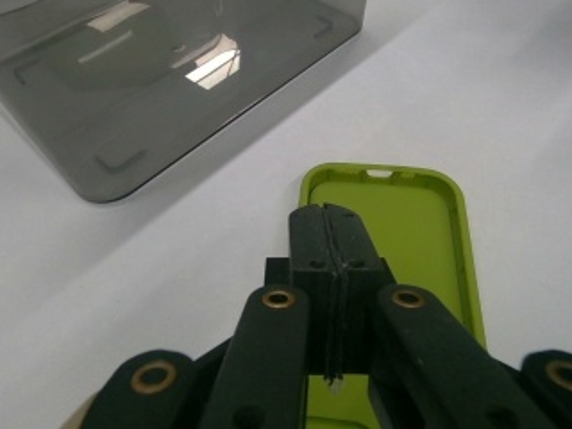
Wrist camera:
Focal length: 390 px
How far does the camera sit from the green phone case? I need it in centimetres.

Approx. 18.5 cm

